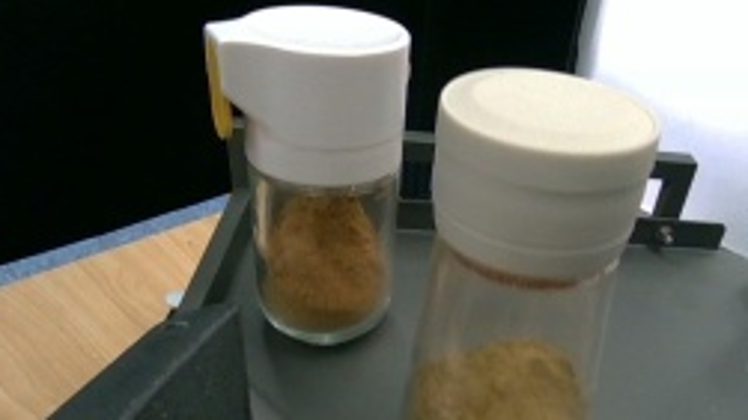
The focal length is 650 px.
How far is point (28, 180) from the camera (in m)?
1.076
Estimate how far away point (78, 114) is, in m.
1.081
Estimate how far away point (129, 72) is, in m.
1.100
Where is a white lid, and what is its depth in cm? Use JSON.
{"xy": [549, 141], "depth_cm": 13.5}
